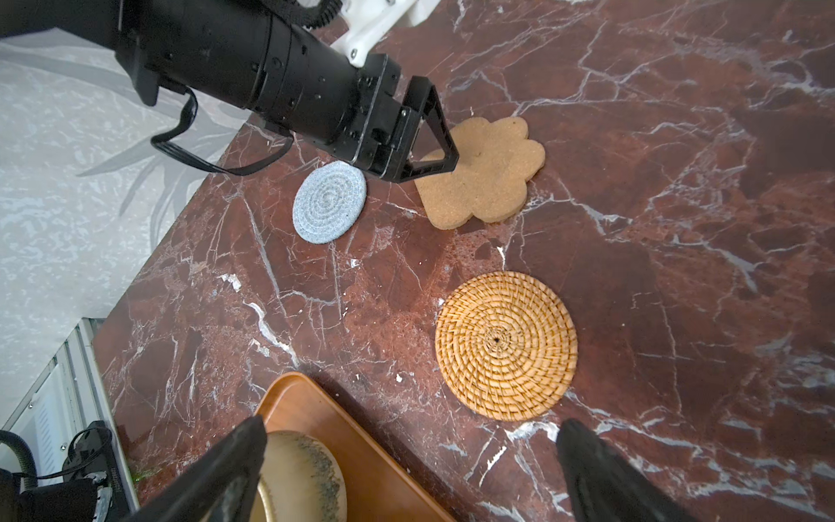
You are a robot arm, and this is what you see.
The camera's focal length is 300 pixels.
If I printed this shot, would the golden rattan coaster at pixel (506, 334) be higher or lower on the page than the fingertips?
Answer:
higher
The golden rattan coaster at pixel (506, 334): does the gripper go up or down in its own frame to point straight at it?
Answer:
down
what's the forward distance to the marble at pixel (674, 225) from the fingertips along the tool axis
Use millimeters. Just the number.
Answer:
139
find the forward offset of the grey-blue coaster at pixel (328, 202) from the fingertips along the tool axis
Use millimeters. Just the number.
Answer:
289
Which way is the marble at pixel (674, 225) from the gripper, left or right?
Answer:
right
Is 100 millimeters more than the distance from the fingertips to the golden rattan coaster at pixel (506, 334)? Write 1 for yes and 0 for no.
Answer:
0
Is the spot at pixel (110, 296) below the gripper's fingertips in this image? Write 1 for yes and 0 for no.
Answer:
0
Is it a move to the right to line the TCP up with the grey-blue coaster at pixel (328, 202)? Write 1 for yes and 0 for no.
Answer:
0
